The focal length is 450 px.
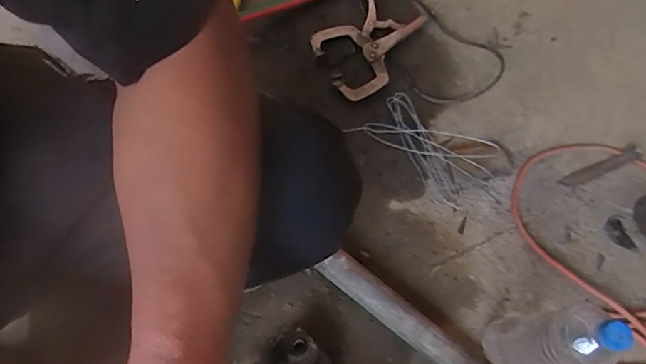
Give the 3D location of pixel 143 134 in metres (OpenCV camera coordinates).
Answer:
(-0.098, -0.025, 0.253)

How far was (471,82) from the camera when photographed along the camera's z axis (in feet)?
2.706

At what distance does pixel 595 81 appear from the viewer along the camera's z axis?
85.1 cm

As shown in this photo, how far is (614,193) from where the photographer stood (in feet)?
2.565

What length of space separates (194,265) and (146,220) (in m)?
0.038

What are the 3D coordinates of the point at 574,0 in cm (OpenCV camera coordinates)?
(52.0, -37.3, 93.0)

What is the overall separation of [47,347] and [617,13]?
116.3 centimetres

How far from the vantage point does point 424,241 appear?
732 millimetres

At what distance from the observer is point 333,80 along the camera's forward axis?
0.797 m

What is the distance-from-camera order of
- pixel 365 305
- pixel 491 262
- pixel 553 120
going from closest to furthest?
pixel 365 305, pixel 491 262, pixel 553 120

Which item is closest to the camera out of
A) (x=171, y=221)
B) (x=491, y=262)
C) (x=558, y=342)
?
(x=171, y=221)

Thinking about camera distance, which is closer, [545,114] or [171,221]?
[171,221]

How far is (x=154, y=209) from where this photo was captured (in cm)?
25.0

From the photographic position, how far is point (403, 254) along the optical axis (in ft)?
2.371

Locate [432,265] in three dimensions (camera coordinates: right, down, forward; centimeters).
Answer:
(18.0, 13.7, 72.0)

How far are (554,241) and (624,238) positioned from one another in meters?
0.134

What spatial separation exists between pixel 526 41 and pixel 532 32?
2.8 cm

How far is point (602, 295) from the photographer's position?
0.709m

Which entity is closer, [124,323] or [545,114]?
[124,323]

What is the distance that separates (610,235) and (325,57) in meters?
0.598

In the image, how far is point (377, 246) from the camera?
71.9 centimetres

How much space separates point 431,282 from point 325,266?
17.9cm

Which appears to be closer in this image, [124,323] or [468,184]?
[124,323]
